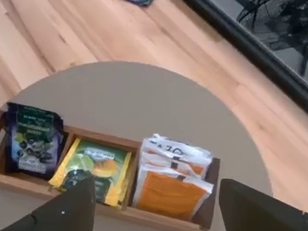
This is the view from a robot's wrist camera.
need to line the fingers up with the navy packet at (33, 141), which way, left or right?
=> left
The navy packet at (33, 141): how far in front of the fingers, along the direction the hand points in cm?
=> about 18.9 centimetres
